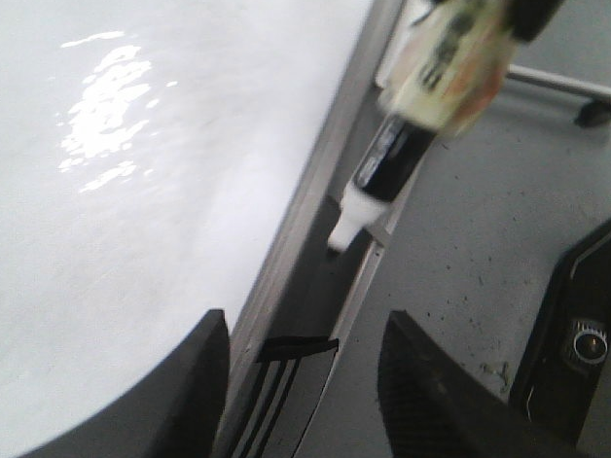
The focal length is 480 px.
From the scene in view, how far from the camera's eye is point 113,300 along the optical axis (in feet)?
0.778

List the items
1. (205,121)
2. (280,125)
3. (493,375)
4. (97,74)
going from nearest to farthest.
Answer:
(97,74), (205,121), (280,125), (493,375)

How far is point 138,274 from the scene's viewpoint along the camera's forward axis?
0.790 feet

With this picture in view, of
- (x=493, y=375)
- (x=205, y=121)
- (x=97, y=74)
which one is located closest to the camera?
(x=97, y=74)

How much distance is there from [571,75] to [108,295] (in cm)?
108.4

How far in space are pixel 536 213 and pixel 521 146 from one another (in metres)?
0.150

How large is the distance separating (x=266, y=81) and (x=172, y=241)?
0.098m

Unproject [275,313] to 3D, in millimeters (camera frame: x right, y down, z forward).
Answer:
(-17, 49, 283)

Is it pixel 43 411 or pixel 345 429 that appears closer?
pixel 43 411

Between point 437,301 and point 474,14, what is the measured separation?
971 mm

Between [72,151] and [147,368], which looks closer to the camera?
[72,151]

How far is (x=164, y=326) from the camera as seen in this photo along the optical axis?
0.252 metres

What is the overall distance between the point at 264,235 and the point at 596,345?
0.708m

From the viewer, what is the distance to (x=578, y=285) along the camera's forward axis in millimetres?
854

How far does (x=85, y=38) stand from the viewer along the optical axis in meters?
0.210

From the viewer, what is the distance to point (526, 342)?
0.960 metres

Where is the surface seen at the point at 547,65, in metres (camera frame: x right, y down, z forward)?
(0.524, -0.355, 1.036)

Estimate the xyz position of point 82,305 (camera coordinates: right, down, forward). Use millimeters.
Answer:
(-106, 36, 231)

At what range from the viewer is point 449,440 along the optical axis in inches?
2.92

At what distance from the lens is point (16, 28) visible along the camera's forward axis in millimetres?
196

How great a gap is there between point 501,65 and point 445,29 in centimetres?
1.7

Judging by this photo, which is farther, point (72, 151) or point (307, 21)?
point (307, 21)

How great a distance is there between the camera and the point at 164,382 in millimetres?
80
